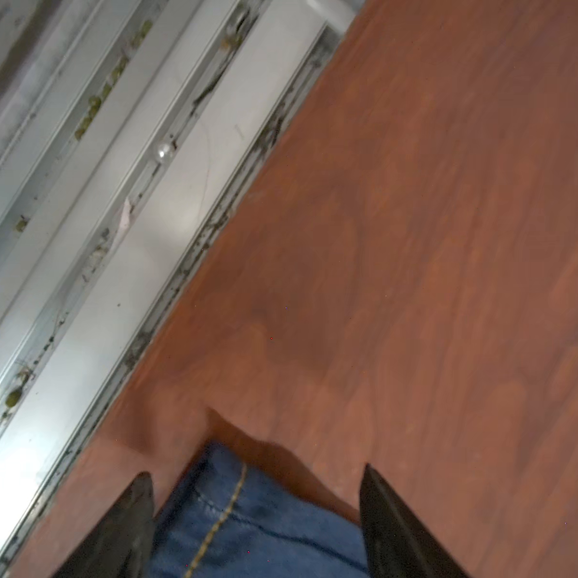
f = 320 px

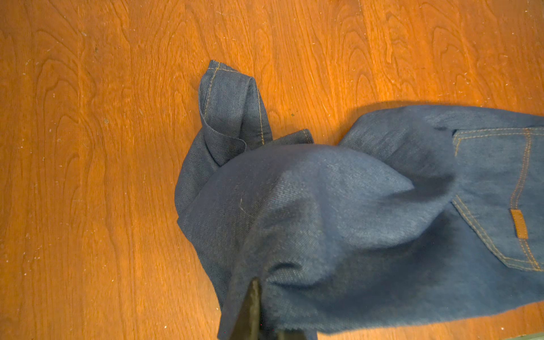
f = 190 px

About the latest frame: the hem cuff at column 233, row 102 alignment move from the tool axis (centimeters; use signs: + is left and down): (4.1, -5.6)
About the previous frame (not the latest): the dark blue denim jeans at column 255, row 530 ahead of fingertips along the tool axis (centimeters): 0.7
